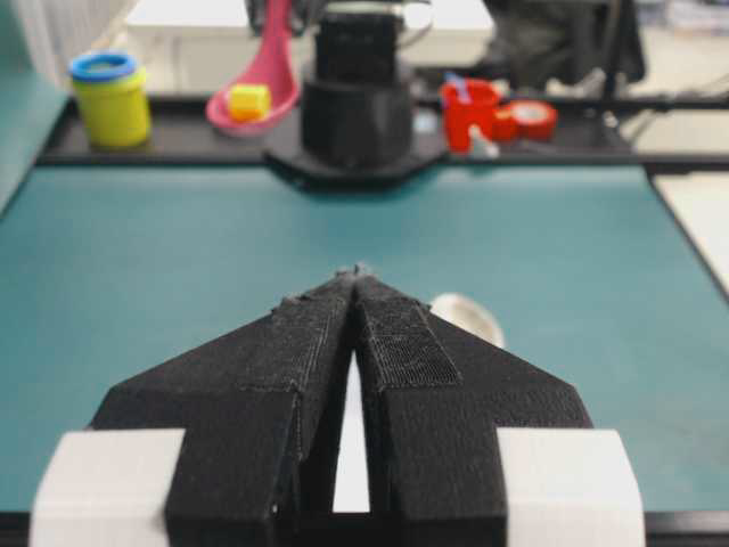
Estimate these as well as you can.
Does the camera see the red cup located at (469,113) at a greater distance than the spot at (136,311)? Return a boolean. True
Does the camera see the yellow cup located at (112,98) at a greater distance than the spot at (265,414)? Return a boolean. True
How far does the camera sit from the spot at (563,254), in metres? 0.623 m
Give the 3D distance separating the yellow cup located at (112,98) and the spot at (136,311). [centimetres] 27.5 cm
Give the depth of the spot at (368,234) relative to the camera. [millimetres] 633 mm
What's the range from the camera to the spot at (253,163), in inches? 28.5 in
